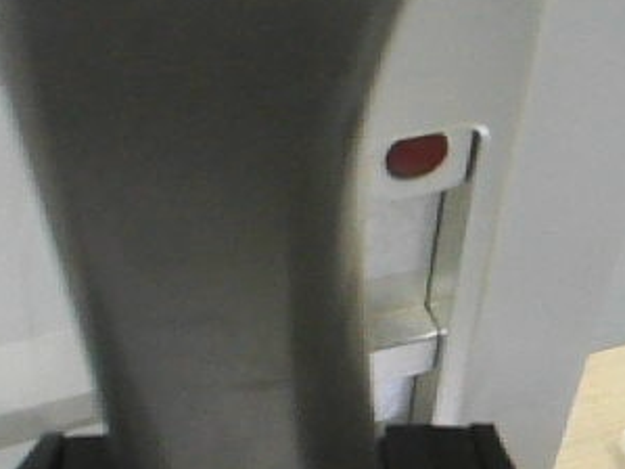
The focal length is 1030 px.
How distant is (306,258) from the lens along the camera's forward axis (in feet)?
0.246

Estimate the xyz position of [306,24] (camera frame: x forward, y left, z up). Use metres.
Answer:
(0.062, 0.000, 0.013)

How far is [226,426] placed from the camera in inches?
3.32

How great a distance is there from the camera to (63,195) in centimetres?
7.0

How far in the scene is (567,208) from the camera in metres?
0.251

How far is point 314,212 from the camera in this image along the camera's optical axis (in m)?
0.072

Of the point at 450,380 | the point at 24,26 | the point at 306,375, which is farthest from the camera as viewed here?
the point at 450,380

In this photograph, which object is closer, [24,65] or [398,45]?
[24,65]

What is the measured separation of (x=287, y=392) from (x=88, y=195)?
25 mm

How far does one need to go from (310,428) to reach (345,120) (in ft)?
0.103

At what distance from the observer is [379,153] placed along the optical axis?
232 mm

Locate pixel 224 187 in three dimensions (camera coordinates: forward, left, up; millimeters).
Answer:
(69, 6, 3)

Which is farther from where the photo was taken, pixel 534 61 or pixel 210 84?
pixel 534 61

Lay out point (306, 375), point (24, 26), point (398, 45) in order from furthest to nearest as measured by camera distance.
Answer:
point (398, 45) → point (306, 375) → point (24, 26)

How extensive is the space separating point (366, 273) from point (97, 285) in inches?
7.68

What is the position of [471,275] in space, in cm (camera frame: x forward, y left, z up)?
(26.1, -4.0, -1.0)

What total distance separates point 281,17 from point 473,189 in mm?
189

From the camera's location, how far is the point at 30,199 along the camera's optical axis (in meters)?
0.249

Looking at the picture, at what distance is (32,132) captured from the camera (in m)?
0.066

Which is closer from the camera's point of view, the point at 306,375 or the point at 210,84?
the point at 210,84

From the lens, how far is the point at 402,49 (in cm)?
21.9

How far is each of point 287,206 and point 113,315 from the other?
0.66 inches
